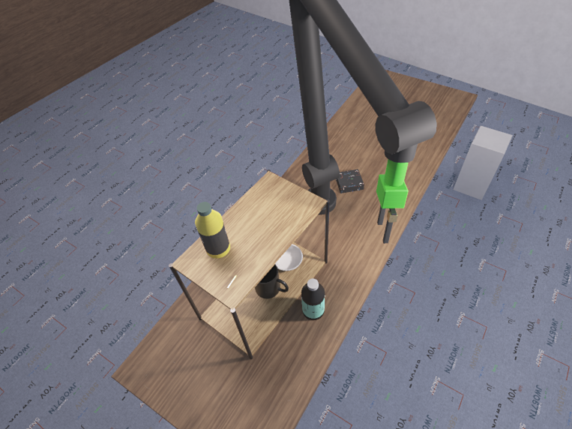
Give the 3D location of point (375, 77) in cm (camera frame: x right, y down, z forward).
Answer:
(19.3, -29.4, 85.6)

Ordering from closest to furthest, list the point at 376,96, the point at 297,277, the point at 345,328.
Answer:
the point at 376,96
the point at 345,328
the point at 297,277

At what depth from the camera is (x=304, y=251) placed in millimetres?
1318

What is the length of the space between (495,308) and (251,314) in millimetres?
1579

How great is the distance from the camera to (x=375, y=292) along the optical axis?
2.25m

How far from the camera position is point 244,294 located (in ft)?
2.95

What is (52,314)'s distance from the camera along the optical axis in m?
2.29

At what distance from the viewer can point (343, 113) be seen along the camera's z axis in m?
1.76

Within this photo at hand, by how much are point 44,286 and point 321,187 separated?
198.1cm

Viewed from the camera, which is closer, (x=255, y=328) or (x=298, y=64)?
(x=298, y=64)

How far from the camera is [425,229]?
249.7 centimetres

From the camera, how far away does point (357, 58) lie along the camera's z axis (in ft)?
2.85

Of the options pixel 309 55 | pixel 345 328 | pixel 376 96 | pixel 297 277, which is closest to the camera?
pixel 376 96

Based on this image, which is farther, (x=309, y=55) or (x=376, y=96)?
(x=309, y=55)

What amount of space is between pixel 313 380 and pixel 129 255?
1806 millimetres

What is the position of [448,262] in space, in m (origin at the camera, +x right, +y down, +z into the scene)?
(0.961, 0.281, 2.344)

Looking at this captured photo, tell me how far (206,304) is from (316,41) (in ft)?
2.69

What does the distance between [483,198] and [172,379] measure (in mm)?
2293

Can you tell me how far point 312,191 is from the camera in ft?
4.53

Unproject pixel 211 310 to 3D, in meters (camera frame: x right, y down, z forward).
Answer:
(-0.227, 0.290, 1.208)

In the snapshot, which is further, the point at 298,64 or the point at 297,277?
the point at 297,277

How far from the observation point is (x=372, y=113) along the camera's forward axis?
175.3 cm

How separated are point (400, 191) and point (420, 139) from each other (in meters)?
0.14
